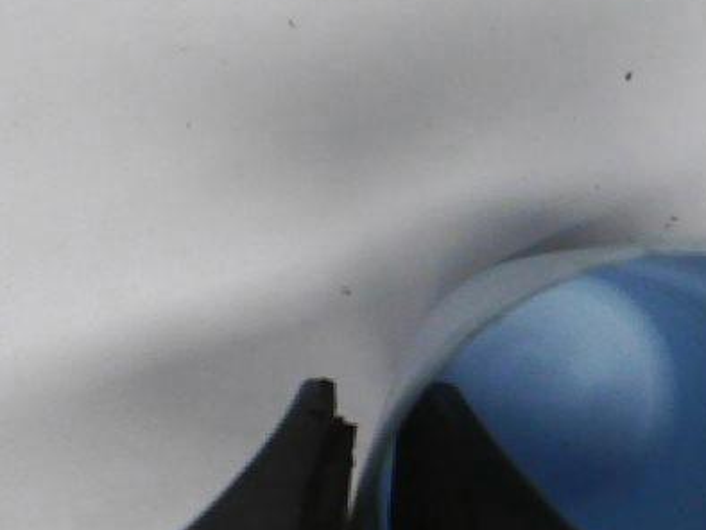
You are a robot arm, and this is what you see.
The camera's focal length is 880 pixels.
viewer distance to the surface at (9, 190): 174 mm.
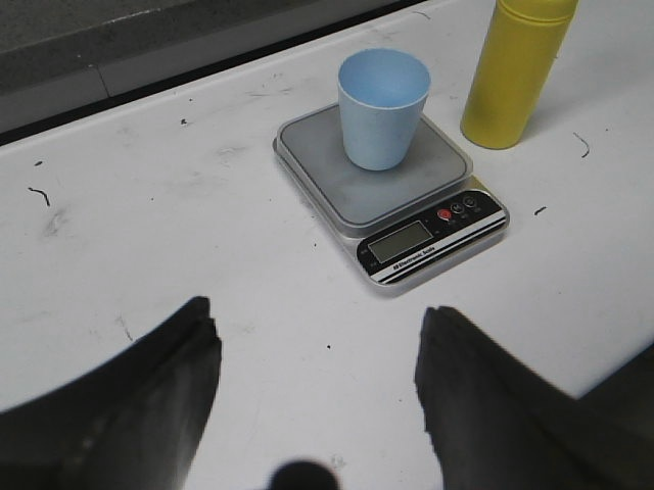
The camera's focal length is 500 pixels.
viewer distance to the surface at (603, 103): 567 mm.
